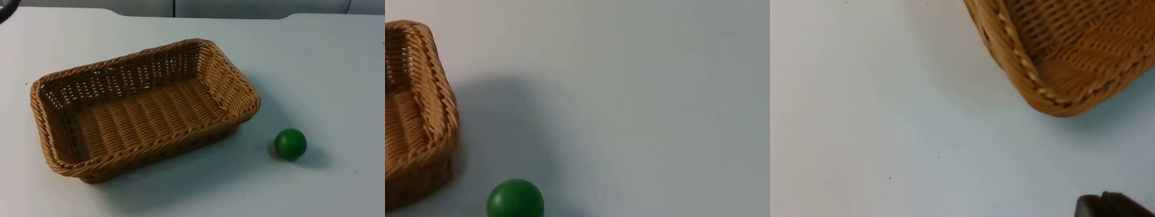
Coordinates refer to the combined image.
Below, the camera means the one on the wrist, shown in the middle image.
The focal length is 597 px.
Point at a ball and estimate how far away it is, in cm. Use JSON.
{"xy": [516, 206], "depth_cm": 45.6}
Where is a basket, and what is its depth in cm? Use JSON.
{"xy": [386, 117], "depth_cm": 57.2}
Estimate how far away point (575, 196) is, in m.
0.506
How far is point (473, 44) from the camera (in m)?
0.664
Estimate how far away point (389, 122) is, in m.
0.566
